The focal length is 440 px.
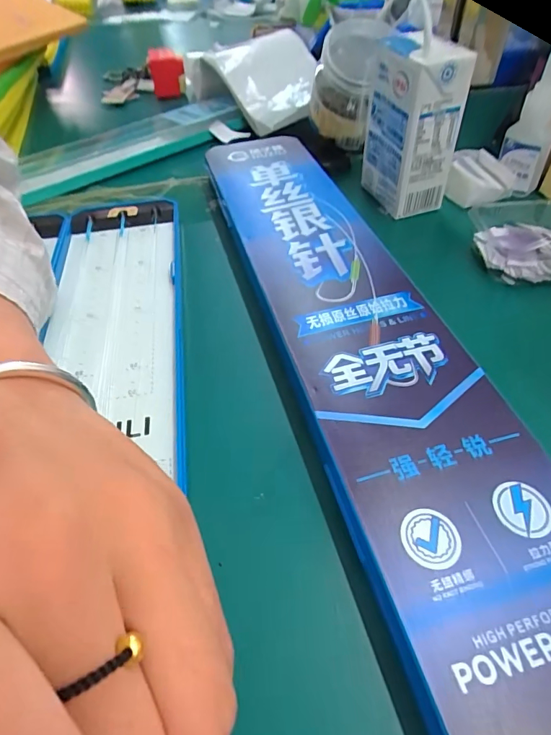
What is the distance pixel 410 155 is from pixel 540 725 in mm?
326

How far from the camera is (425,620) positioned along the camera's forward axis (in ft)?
0.470

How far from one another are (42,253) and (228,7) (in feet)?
3.493

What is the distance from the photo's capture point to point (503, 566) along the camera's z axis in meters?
0.154

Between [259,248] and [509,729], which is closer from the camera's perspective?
[509,729]

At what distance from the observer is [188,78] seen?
0.584 metres

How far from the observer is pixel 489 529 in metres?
0.162

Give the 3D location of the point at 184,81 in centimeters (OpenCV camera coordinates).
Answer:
(-12.3, -39.0, 59.4)

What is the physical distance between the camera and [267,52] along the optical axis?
49.5 cm

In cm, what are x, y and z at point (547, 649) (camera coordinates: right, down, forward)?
(8.6, 8.9, 13.7)

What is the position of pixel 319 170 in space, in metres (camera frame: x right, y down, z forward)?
(0.037, -0.167, 0.371)

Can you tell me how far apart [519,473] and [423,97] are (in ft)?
0.829

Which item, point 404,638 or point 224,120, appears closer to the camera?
point 404,638

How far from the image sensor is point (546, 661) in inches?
5.32

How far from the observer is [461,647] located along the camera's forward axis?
0.138 m

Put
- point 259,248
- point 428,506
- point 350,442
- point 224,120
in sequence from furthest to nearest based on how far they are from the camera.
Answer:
1. point 224,120
2. point 259,248
3. point 350,442
4. point 428,506

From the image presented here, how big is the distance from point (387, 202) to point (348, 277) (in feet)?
0.467

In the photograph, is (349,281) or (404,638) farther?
(349,281)

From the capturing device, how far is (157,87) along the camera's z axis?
643mm

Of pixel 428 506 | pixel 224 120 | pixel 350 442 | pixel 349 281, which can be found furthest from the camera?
pixel 224 120

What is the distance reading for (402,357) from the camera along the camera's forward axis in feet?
0.727

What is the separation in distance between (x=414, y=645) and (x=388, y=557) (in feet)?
0.089

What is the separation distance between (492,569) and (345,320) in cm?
13.6
